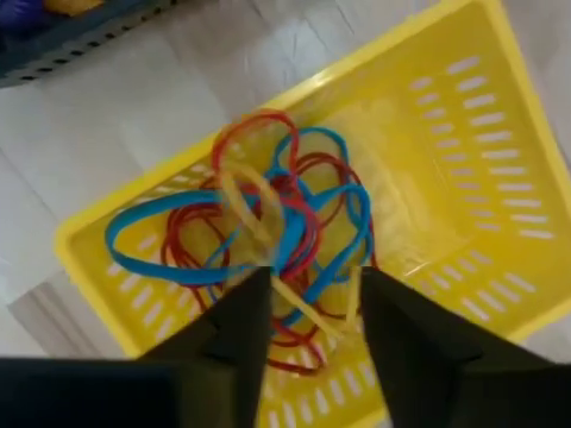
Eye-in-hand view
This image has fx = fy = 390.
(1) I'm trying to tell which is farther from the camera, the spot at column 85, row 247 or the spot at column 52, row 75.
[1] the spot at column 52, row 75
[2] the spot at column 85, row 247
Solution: [1] the spot at column 52, row 75
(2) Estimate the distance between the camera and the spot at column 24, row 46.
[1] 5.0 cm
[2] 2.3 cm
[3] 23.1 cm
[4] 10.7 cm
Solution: [4] 10.7 cm
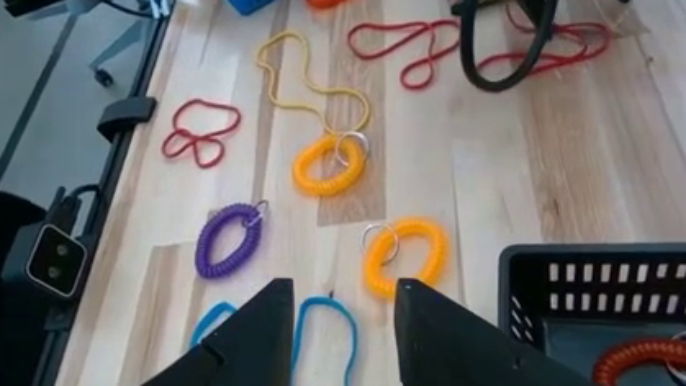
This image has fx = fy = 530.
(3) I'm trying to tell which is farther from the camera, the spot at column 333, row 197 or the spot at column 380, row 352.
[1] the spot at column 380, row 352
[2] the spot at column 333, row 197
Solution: [2] the spot at column 333, row 197
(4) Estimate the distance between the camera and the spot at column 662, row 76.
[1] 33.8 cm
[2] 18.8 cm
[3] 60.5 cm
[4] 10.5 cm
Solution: [1] 33.8 cm
